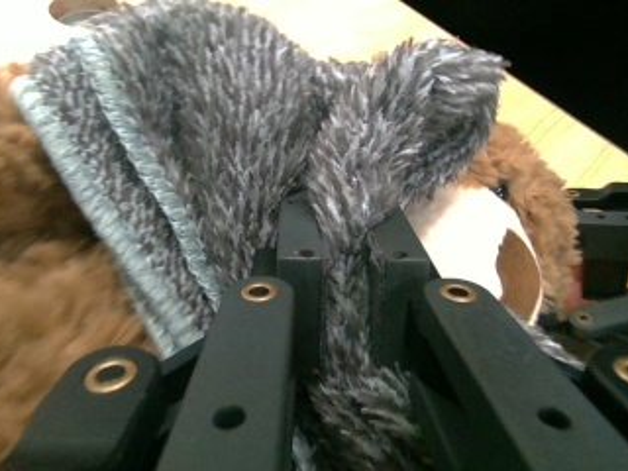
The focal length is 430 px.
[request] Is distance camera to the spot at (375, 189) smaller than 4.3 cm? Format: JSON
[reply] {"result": false}
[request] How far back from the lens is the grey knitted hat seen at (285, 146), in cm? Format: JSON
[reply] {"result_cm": 10.4}
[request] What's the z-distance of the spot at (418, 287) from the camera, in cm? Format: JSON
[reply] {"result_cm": 8.5}
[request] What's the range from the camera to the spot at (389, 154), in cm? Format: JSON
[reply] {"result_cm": 10.1}
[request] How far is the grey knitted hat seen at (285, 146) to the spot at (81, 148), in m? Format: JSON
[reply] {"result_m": 0.045}
